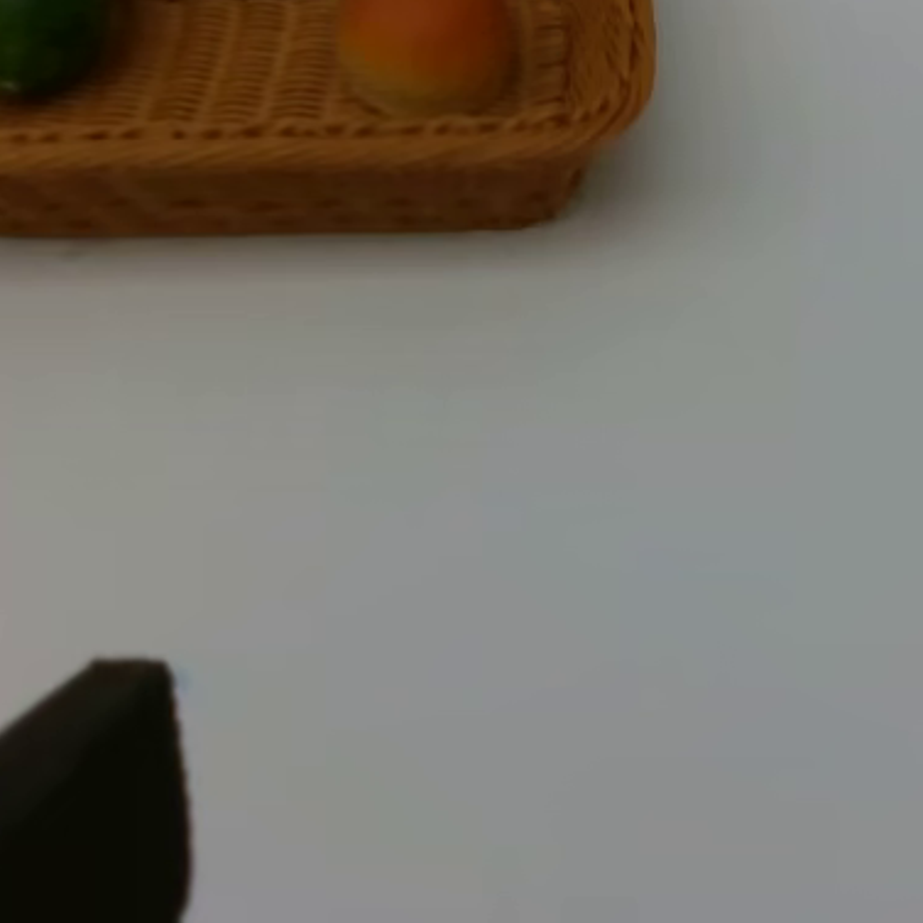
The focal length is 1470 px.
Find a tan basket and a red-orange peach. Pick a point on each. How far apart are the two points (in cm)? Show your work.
Tan basket: pixel (226, 177), depth ≈ 50.4 cm
Red-orange peach: pixel (424, 28), depth ≈ 54.4 cm
Gap in the image plane ≈ 8.6 cm
Depth gap = 54.4 - 50.4 = 4.0 cm
Straight-line distance = sqrt(gap in the image plane^2 + depth gap^2) = sqrt(8.6^2 + 4.0^2) = 9.5 cm
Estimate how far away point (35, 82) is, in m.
0.574
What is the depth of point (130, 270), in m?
0.536
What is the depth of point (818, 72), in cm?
60.3
